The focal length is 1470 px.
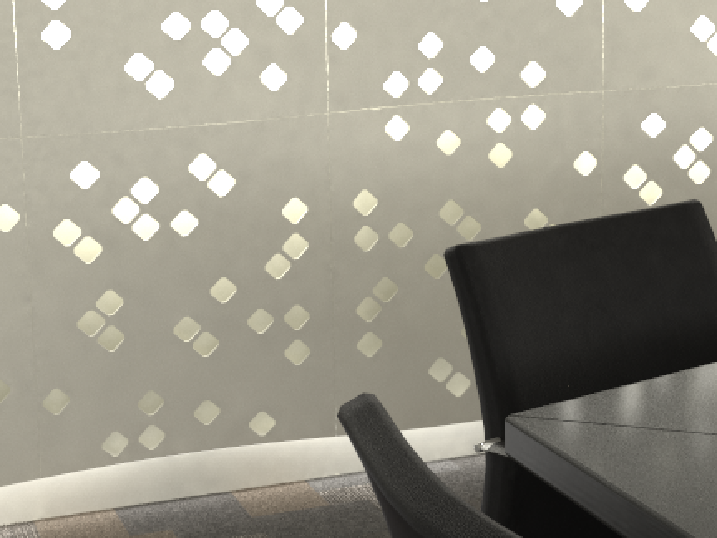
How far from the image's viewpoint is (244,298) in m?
2.85

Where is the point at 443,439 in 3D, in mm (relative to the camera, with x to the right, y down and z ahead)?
(174, 352, 3152)

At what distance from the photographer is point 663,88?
10.1 feet

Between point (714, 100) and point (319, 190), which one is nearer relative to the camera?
point (319, 190)

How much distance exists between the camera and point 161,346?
2807 millimetres

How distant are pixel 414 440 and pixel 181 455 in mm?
500

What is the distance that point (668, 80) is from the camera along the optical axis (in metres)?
3.08

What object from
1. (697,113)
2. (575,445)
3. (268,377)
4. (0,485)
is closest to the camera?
(575,445)

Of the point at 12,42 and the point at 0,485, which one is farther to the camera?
the point at 0,485

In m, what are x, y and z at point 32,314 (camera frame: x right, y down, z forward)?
(-0.60, 0.09, 2.69)

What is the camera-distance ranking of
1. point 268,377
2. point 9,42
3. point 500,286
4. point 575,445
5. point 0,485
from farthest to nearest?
point 268,377
point 0,485
point 9,42
point 500,286
point 575,445

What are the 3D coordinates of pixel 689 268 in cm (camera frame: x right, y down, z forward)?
(41, 0, 193)

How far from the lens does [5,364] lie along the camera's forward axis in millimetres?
2688

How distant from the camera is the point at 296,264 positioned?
9.42ft

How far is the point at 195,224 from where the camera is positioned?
2836mm

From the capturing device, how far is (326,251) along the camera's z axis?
2.89 m

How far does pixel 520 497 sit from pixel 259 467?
52.1 inches

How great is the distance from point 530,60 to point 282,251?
635mm

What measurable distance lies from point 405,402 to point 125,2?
38.9 inches

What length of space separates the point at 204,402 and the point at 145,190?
45 cm

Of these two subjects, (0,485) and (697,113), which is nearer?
(0,485)

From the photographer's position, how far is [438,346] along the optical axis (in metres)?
3.02

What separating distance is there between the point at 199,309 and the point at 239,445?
301mm
